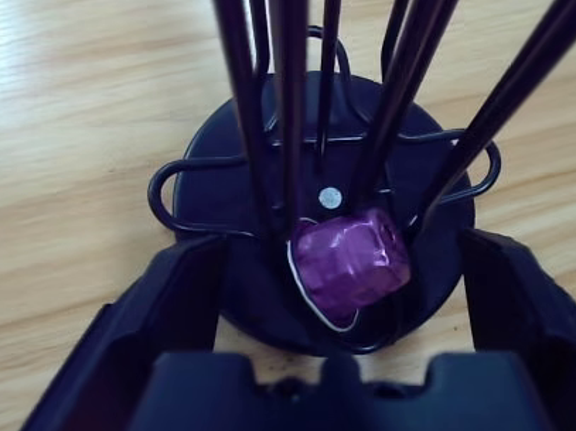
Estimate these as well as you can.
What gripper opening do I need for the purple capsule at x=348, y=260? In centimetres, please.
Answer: The purple capsule at x=348, y=260: about 3.1 cm.
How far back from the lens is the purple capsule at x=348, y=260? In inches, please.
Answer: Approximately 4.5 in.
